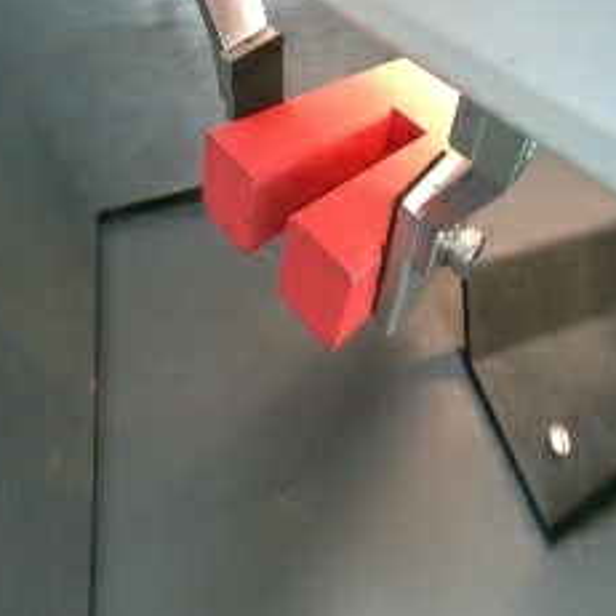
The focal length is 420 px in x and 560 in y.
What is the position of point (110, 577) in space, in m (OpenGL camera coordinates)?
(-0.090, -0.092, -0.184)

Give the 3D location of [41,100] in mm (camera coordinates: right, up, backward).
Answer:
(-174, 102, -264)

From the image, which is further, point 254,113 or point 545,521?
point 545,521

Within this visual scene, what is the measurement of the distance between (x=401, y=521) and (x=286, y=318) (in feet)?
0.352

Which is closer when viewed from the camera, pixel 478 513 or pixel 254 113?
pixel 254 113

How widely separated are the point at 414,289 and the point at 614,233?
19.5 centimetres

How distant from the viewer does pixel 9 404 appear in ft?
0.588

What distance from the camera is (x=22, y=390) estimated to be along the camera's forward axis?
0.612 ft

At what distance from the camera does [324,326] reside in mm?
124

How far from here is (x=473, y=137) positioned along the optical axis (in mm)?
102

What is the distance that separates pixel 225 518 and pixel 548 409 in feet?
0.572

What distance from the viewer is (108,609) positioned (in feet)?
0.586

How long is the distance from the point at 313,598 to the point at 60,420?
5.31 inches

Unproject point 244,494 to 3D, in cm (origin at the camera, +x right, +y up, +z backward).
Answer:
(-3.2, -6.9, -20.5)

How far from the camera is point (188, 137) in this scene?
28.8 cm

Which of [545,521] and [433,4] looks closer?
[433,4]

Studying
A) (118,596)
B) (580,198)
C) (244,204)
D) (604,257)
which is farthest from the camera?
(580,198)

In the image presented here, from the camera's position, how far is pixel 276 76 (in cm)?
15.4

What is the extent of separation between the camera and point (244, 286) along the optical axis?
0.873 feet

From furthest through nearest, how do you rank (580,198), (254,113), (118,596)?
(580,198)
(118,596)
(254,113)

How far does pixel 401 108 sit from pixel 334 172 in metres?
0.043

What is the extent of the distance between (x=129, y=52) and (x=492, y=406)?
0.280 metres

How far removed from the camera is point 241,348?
24.4cm
